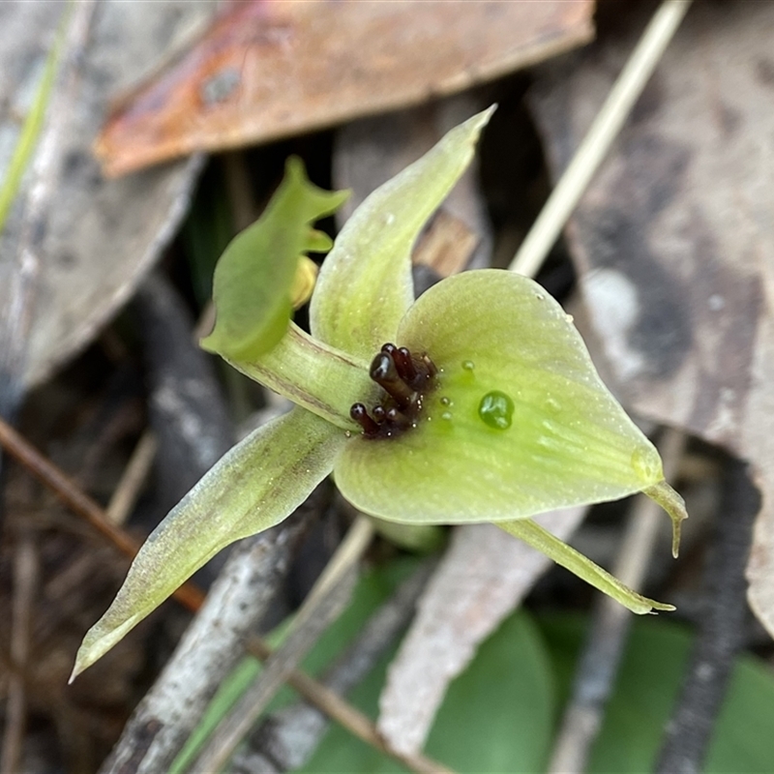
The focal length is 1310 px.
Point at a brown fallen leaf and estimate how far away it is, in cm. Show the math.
Pixel: (459, 619)
Opposite edges: (383, 733), (555, 511)
Size in pixels = √((555 - 383)² + (733 - 511)²) = 281 px
Real size ≈ 2.0 cm
Depth = focal length · real size / size in pixels = 1310 · 2.0 / 281 = 9.3 cm
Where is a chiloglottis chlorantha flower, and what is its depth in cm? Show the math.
Pixel: (398, 391)
Opposite edges: (151, 536), (596, 376)
Size in pixels = √((596 - 151)² + (536 - 376)²) = 473 px
Real size ≈ 2.4 cm
Depth = focal length · real size / size in pixels = 1310 · 2.4 / 473 = 6.6 cm
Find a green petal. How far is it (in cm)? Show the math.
Pixel: (519, 392)
Opposite edges: (339, 459), (606, 389)
Size in pixels = √((606 - 339)² + (459 - 389)²) = 276 px
Real size ≈ 1.4 cm
Depth = focal length · real size / size in pixels = 1310 · 1.4 / 276 = 6.6 cm
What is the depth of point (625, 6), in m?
0.10
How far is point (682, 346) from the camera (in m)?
0.09
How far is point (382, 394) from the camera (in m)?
0.07
